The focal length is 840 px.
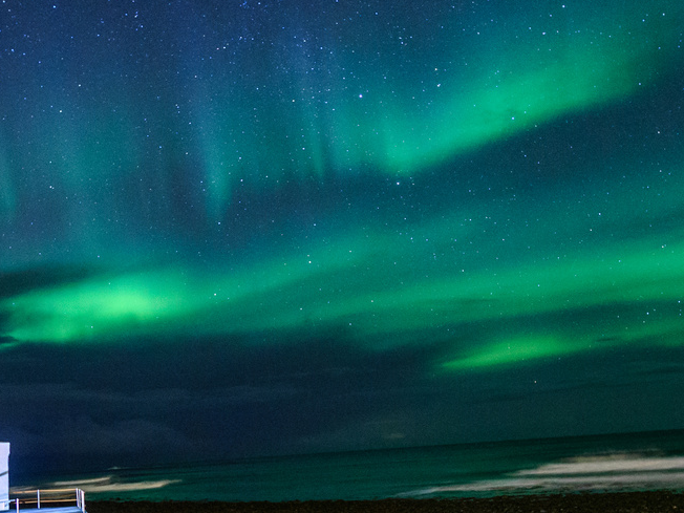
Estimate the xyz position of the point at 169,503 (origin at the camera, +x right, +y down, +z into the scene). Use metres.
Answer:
(-8.29, 12.07, 39.57)

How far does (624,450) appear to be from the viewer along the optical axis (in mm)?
66439

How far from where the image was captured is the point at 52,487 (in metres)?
65.3

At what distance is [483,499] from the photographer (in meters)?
31.6

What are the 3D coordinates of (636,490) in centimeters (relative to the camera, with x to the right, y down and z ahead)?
(1213, 971, 3282)

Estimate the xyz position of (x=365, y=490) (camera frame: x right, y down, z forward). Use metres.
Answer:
(1.34, 12.98, 44.45)

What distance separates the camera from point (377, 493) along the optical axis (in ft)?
137

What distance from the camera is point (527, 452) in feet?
247

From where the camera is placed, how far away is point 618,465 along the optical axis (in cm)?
5164

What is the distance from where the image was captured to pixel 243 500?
4108 centimetres

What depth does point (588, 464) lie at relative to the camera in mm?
54034

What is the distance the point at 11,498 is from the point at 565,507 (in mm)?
17355

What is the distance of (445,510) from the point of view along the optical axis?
27860 millimetres
